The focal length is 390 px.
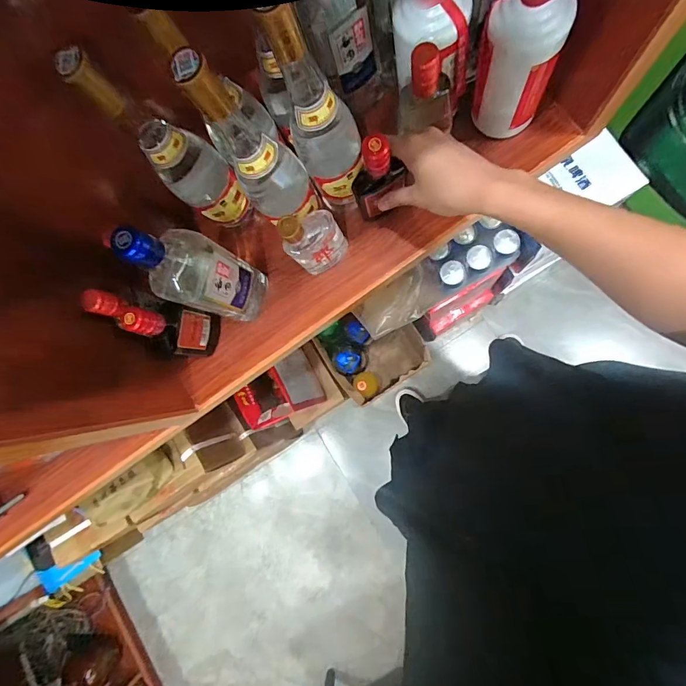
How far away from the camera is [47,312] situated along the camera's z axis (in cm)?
44.9

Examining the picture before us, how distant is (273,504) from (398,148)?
1.542m

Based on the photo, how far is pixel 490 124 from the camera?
1.550 feet

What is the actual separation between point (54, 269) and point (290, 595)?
158.3cm

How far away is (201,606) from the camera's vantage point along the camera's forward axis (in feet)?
5.335

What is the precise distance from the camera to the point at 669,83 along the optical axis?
3.133ft

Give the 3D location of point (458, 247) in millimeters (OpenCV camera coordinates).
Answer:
(258, -213, 872)

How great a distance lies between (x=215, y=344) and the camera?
553mm

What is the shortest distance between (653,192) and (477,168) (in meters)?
1.195

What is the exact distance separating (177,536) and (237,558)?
282mm

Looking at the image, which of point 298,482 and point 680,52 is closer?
point 680,52

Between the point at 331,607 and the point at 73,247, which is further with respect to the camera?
the point at 331,607

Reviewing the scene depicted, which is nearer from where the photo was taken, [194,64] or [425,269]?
[194,64]

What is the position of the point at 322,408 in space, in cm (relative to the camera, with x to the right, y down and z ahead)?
(-7.7, 24.4, 143.7)

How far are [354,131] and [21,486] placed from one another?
730 millimetres

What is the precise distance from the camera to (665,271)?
297 millimetres

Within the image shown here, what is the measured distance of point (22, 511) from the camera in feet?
2.019

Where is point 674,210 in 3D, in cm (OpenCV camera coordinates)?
(98.3, -39.3, 115.1)

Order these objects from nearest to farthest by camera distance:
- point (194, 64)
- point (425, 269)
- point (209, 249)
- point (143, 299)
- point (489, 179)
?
point (194, 64) → point (489, 179) → point (209, 249) → point (143, 299) → point (425, 269)

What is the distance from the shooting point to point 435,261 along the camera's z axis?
874 millimetres

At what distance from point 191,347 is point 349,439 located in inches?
48.17

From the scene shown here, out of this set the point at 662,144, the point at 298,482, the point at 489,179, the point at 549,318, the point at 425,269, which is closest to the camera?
the point at 489,179

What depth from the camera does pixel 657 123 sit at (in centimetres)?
104.3
